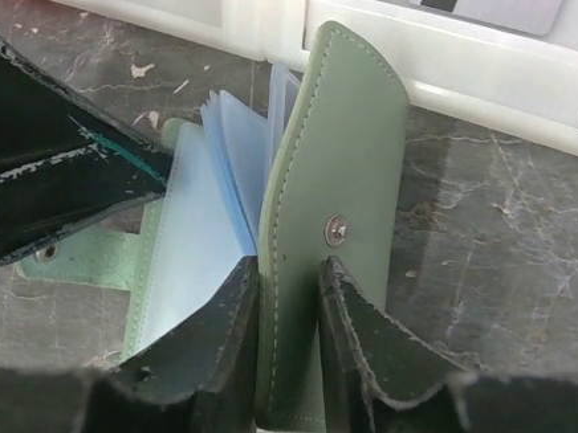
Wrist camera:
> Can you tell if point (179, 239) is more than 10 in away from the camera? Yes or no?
No.
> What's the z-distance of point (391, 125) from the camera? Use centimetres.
16.8
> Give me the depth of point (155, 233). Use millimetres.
209
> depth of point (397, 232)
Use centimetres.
19.9
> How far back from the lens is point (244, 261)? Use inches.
5.4
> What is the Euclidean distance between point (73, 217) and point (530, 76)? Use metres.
0.145
